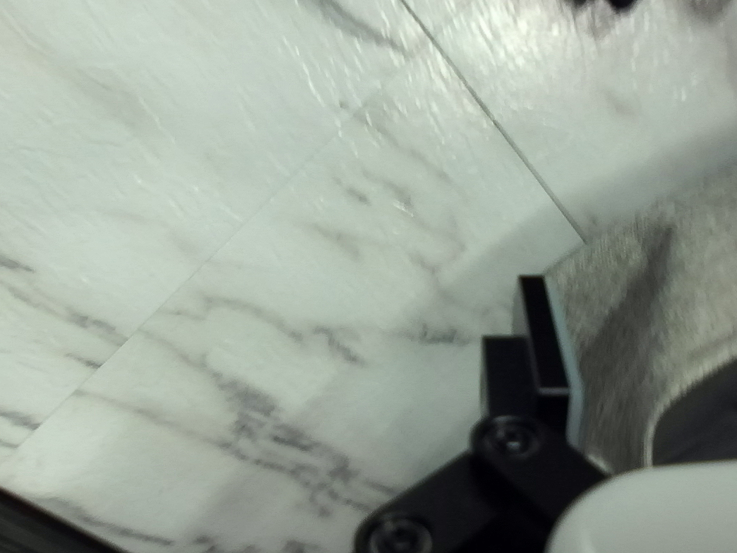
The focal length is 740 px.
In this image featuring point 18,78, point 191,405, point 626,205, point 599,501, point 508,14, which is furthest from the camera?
point 626,205

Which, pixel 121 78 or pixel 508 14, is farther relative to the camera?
pixel 508 14

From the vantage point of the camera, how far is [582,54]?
35.5 cm

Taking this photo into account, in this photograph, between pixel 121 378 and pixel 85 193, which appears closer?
pixel 85 193

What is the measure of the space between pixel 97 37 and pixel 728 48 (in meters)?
0.304

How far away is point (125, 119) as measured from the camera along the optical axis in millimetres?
308

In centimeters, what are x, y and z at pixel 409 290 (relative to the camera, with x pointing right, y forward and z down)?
(2.1, 37.4, 0.7)

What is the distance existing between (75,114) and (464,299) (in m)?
0.197

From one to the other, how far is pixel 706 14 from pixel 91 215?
30.8cm

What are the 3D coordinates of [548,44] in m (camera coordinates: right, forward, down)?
(0.085, 0.348, -0.110)

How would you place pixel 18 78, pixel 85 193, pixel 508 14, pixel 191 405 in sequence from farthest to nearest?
pixel 191 405 > pixel 508 14 > pixel 85 193 > pixel 18 78

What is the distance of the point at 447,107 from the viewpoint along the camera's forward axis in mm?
345

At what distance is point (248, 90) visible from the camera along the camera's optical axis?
1.039 ft

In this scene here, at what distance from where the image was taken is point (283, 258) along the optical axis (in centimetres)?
34.9

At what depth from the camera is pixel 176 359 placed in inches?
13.83

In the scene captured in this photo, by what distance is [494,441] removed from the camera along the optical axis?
0.103 meters

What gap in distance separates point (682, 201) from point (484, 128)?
105mm

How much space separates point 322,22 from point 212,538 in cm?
26.1

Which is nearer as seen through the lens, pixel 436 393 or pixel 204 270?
pixel 204 270

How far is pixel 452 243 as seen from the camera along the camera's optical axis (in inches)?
14.61

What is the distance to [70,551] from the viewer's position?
0.369 metres

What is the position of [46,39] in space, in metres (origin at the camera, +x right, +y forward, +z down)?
(-0.117, 0.291, -0.087)

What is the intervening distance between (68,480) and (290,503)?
109mm
